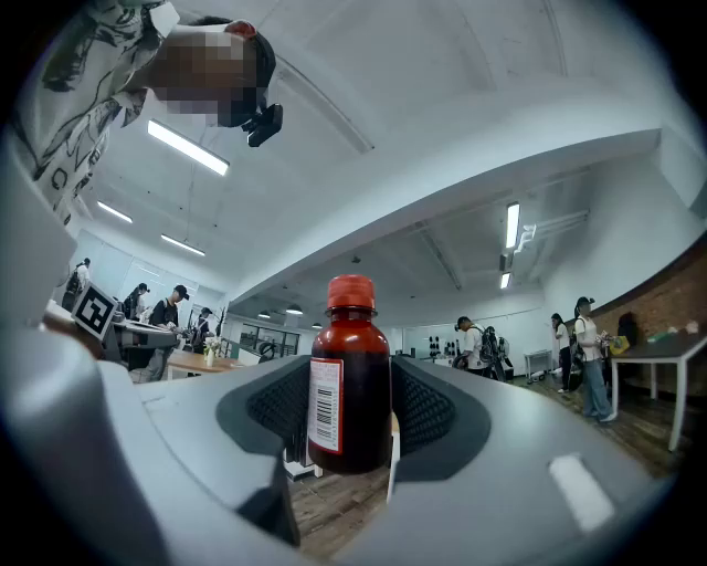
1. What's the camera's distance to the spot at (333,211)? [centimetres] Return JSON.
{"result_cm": 189.7}
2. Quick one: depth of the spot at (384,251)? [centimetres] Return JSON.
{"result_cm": 411.4}
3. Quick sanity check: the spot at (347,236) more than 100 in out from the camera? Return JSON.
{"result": false}
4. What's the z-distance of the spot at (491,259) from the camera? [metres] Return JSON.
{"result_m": 3.857}
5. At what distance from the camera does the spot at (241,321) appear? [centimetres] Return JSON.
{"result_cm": 704.8}
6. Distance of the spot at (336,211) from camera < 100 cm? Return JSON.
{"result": false}
